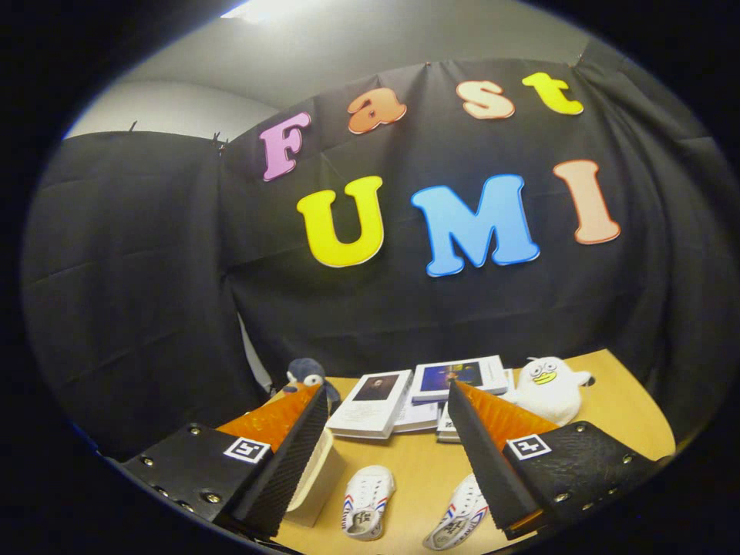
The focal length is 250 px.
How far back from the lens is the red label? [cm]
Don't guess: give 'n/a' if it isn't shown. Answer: n/a
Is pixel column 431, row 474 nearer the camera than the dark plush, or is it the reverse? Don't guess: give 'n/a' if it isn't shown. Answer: It looks like pixel column 431, row 474 is nearer.
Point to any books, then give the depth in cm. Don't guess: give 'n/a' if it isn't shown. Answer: column 420, row 397, 53.4 cm
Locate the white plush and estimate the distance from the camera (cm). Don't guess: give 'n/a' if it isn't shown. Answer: column 547, row 389, 35.8 cm
